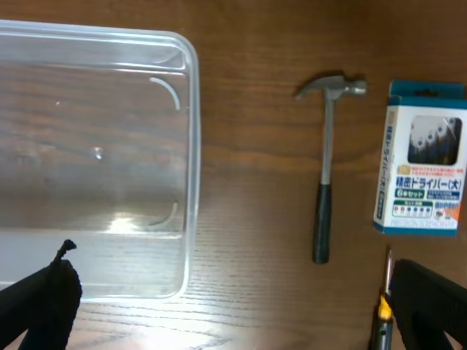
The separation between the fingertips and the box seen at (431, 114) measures 286 mm.
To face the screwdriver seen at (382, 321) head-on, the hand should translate 156 mm to the right and 214 mm down.
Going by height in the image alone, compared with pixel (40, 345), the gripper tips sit higher.
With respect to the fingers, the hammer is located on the right.
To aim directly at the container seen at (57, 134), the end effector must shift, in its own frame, down.
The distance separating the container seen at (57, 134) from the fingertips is 275 mm.
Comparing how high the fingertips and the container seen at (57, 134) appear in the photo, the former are lower.
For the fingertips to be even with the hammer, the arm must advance 231 mm.
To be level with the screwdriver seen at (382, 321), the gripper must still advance 169 mm.
